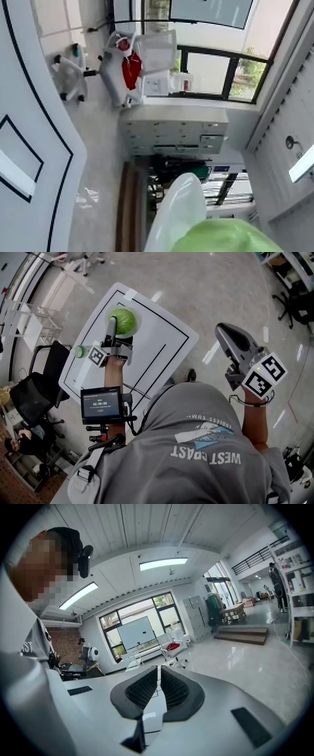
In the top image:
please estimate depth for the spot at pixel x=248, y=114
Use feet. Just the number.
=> 10.0
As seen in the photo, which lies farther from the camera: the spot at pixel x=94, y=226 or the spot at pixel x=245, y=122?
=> spot at pixel x=245, y=122
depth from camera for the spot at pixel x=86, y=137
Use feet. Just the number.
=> 6.2
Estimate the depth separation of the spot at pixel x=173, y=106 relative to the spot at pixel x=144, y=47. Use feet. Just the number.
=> 4.9
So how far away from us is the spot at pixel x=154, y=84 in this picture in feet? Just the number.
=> 7.9
